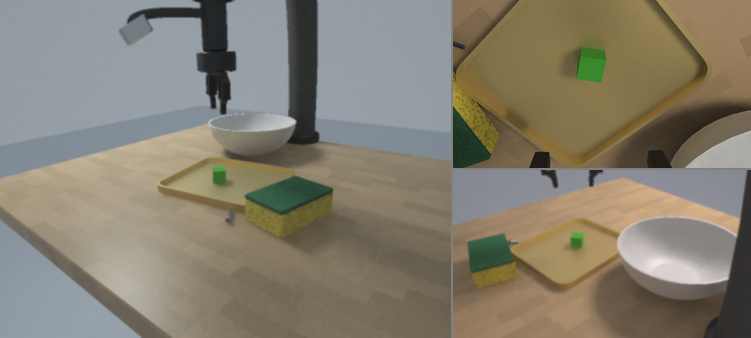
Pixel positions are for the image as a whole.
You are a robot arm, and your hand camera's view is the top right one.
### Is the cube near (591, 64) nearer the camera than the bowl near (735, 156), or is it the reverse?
The cube

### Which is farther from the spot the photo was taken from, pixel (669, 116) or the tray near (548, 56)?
Pixel (669, 116)

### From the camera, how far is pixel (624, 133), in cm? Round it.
30cm

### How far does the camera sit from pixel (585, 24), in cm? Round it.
24cm

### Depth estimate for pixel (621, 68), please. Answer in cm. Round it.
26cm

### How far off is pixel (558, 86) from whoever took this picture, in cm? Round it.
27cm

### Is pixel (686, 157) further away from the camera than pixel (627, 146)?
No

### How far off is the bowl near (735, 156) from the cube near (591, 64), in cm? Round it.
22cm

